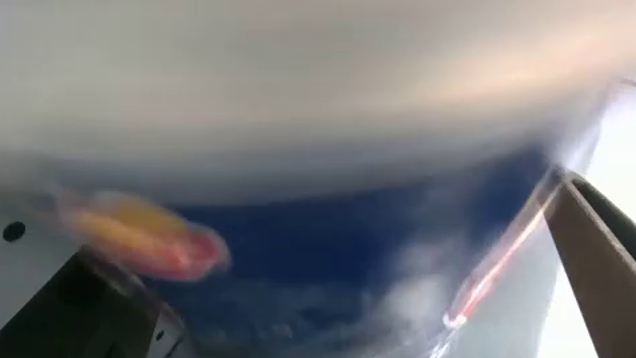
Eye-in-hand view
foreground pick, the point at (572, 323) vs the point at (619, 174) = the point at (572, 323)
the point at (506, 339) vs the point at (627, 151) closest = the point at (506, 339)
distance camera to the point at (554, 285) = 8.0 inches
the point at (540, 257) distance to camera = 8.3 inches
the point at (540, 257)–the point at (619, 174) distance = 3.1 inches
